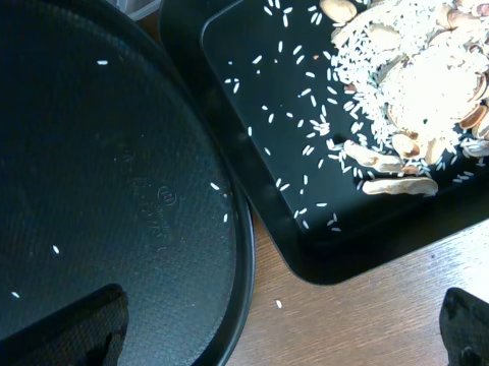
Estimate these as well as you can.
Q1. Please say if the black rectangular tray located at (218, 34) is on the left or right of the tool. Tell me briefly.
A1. Left, no doubt.

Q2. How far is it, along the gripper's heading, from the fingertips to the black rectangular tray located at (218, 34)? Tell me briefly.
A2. It's 6.1 in.

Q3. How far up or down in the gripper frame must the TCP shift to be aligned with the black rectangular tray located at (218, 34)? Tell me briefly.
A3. Move 2.8 in up.

